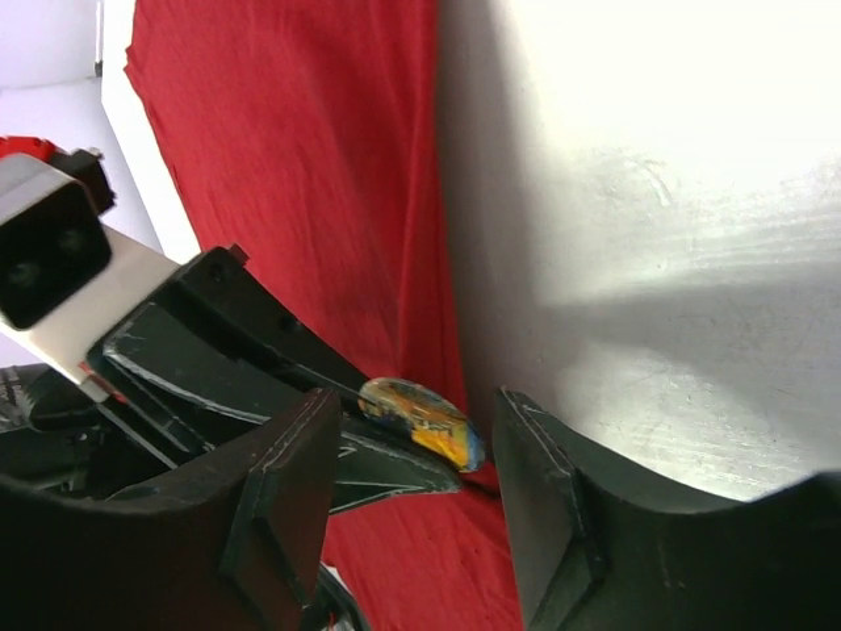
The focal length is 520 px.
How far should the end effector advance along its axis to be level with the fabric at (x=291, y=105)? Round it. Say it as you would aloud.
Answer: Seventeen centimetres.
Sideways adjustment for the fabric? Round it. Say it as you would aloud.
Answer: Six centimetres left.
